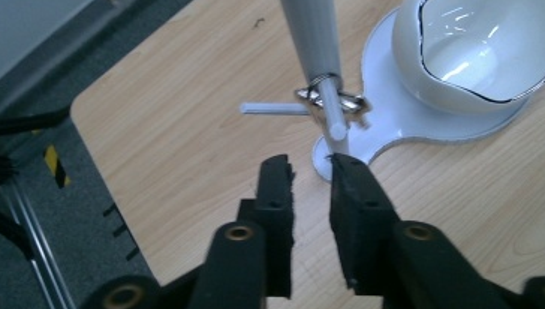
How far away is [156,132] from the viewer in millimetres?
411

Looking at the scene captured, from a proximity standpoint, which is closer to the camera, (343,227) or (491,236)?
(343,227)

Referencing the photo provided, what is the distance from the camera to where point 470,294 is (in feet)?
0.174

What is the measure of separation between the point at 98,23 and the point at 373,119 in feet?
4.472

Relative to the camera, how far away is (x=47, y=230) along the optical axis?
3.867ft

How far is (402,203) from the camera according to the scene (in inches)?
12.53

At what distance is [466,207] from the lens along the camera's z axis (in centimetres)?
30.3

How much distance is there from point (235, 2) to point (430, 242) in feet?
1.421

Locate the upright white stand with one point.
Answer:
(312,35)

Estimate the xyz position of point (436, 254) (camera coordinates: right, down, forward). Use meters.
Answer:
(0.033, 0.020, 0.064)

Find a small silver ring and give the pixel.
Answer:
(354, 104)

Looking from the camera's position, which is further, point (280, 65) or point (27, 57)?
point (27, 57)

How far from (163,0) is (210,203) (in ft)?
3.808

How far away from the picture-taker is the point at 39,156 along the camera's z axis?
4.185ft

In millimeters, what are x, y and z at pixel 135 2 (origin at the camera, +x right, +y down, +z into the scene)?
(-541, -600, 1302)

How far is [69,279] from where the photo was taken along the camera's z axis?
1.105 metres

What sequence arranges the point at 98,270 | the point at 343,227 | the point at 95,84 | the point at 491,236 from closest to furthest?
the point at 343,227 < the point at 491,236 < the point at 95,84 < the point at 98,270

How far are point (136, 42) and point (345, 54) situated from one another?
1.097 m

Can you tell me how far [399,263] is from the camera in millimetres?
67
